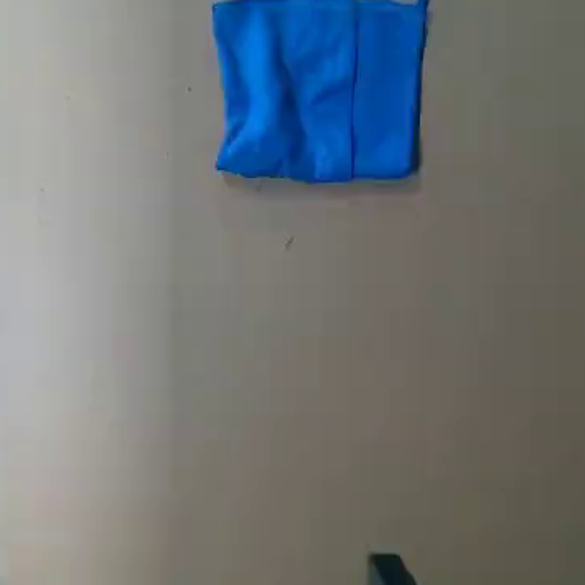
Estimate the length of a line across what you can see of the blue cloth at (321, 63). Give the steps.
Real span ≈ 16.6 cm
Endpoints: (220, 66), (420, 61)
Span in the image = √((420 - 220)² + (66 - 61)²) = 200 px
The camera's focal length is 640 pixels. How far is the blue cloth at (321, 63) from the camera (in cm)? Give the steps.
Distance from the camera = focal length × real span / span in the image = 640 × 16.6 / 200 = 53.1 cm
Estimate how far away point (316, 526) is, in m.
0.638
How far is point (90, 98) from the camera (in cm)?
54.2
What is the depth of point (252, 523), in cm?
63.8
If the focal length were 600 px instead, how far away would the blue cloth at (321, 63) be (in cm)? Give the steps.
Distance from the camera = focal length × real span / span in the image = 600 × 16.6 / 200 = 49.8 cm
